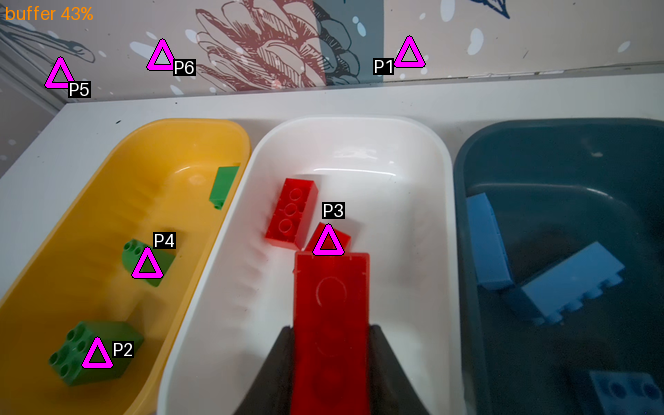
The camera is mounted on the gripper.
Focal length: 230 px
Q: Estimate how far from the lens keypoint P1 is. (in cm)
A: 31.4cm or so.
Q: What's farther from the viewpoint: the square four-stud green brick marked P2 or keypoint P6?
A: Probably keypoint P6.
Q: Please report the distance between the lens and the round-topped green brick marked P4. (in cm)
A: Close to 22.0cm.
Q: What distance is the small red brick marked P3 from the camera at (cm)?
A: About 20.0cm.
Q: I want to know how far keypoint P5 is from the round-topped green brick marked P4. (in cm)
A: Roughly 47.9cm.
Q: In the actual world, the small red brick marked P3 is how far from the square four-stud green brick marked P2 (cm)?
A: 19.6cm or so.
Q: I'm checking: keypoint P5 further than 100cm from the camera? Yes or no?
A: no
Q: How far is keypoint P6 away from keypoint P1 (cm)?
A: Estimated: 38.2cm.
